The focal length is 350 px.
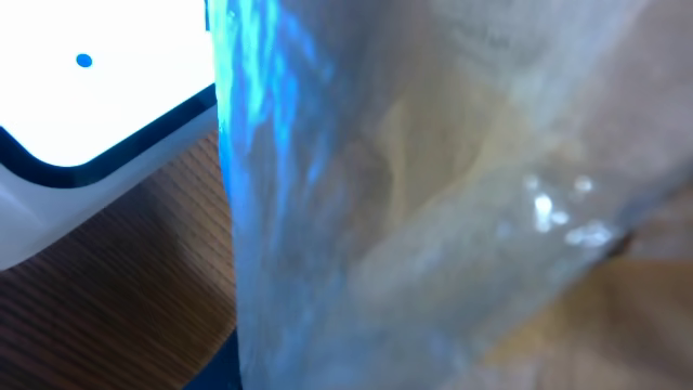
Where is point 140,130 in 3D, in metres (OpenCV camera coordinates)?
(-0.068, -0.021, 0.117)

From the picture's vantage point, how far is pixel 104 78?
0.108 m

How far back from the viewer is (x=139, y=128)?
4.57 inches

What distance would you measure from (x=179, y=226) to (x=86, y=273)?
0.048 metres

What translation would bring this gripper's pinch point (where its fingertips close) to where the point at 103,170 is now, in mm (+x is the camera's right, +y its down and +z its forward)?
(-75, -42, 15)

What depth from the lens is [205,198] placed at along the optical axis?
209 millimetres

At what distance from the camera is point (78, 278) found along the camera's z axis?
15.5 cm

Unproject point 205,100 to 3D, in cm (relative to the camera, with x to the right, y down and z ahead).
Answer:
(-5.2, -3.5, 13.2)

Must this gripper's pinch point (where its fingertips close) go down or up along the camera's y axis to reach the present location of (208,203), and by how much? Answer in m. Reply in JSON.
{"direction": "up", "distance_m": 0.029}

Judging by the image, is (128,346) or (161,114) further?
(128,346)

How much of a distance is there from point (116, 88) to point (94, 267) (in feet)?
0.310

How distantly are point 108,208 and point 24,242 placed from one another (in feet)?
0.225

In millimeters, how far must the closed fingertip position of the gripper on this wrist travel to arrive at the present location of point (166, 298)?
131

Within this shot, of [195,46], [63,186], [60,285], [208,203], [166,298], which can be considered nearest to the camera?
[63,186]

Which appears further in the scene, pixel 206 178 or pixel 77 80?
pixel 206 178

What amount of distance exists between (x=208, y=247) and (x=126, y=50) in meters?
0.123

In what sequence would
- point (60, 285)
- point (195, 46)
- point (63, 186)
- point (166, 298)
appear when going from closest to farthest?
point (63, 186) < point (195, 46) < point (60, 285) < point (166, 298)

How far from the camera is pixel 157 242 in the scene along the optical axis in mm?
184

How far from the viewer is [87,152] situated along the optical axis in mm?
106

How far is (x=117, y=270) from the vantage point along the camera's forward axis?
168 mm

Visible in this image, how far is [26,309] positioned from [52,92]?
97 millimetres

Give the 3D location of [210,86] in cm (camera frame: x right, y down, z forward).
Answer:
(-5.0, -4.1, 13.2)

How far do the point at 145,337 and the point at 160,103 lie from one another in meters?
0.121

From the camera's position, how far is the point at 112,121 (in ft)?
0.361

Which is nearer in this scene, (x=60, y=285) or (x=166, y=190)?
(x=60, y=285)

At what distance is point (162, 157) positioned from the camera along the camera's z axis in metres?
0.127
